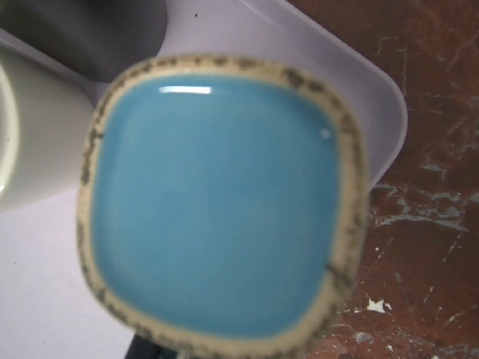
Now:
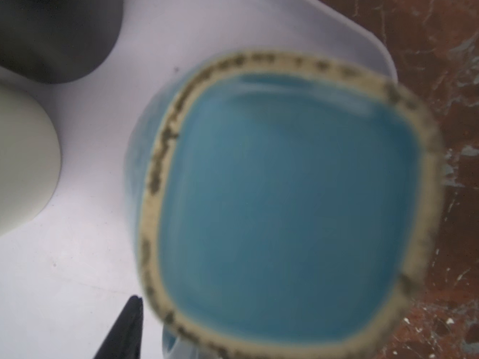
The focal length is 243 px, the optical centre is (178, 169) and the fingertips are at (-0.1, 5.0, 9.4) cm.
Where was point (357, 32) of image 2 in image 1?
[368, 67]
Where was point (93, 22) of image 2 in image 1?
[140, 39]
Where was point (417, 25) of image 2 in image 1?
[439, 70]
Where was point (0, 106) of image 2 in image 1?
[61, 97]
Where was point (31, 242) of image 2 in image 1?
[63, 209]
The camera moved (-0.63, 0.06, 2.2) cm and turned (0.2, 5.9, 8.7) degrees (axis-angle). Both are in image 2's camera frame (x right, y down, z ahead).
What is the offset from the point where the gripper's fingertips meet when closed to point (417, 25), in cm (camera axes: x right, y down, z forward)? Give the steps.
Match in image 1: (439, 70)
Lens distortion: small
Without the rotation = (439, 70) rotated by (-0.2, -5.9, -8.7) degrees = (375, 47)
Disparity in x = 375 − 417 = -42 px
Pixels from centre = 375 − 178 = 197 px
Depth = (focal length × move right − pixels from centre × move ahead) ÷ disparity = (243 × (-0.63) − 197 × 2.2) ÷ (-42) = (-153.09 − 433.4) ÷ (-42) = -586.49 ÷ (-42) = 14.0 cm
Right of the camera ≈ 13.8 cm
Down from the camera ≈ -7.8 cm
From the fingertips = (right, down, depth) − fingertips = (13.8, -7.8, 14.0) − (-0.1, 5.0, 9.4) = (13.9, -12.8, 4.6) cm
Would the fingertips close on that exact spot? no
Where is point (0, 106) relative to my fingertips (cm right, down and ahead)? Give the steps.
Match in image 1: (61, 97)
Lens distortion: small, but non-square pixels can throw off triangulation
Depth ≈ 9.7 cm
Right of the camera = (x − centre x) × depth ÷ focal length = (0 − 178) × 9.7 ÷ 243 = -7.1 cm
Down from the camera = (y − centre y) × depth ÷ focal length = (106 − 169) × 9.7 ÷ 243 = -2.5 cm
From the fingertips = (right, down, depth) − fingertips = (-7.1, -2.5, 9.7) − (-0.1, 5.0, 9.4) = (-7.0, -7.5, 0.3) cm
Would the fingertips close on that exact spot? no
